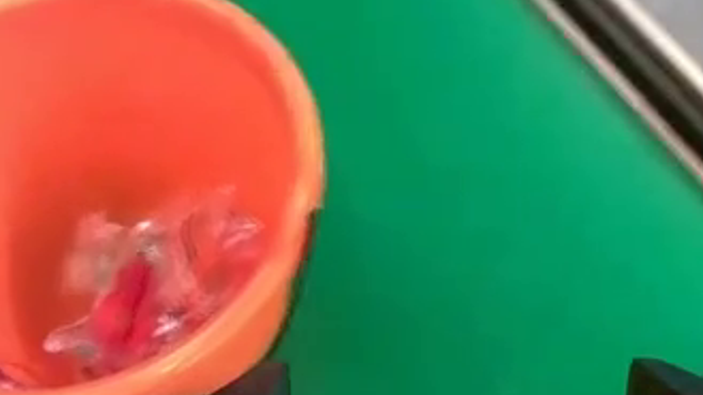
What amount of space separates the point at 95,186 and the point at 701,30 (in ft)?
5.078

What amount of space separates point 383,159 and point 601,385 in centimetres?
16.8

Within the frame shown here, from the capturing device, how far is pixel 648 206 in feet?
1.222

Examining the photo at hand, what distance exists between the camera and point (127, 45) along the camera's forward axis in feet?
0.958

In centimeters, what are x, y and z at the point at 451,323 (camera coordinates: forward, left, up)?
(34.6, -5.1, -6.4)

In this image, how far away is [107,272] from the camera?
1.088ft

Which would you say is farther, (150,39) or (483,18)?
(483,18)

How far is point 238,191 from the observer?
11.95 inches

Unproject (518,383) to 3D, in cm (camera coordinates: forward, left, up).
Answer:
(32.9, -8.2, -9.1)

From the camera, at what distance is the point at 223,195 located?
311 millimetres

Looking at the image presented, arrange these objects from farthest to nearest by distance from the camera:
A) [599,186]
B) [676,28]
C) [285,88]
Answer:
[676,28]
[599,186]
[285,88]

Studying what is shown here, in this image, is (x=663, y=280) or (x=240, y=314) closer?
(x=240, y=314)

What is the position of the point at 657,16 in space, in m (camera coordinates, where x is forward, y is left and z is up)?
(1.560, -0.689, 0.406)

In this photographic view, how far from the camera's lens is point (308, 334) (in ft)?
1.138

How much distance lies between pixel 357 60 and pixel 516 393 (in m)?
0.216

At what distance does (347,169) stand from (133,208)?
0.374ft

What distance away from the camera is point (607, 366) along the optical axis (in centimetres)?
33.1

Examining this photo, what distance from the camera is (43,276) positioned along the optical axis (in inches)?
12.94

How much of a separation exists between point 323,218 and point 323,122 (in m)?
0.061

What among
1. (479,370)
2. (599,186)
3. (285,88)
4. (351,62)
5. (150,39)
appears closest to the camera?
(285,88)

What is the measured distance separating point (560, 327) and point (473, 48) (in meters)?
0.181

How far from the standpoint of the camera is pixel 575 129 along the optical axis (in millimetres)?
398

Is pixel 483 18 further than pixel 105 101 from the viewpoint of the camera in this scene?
Yes
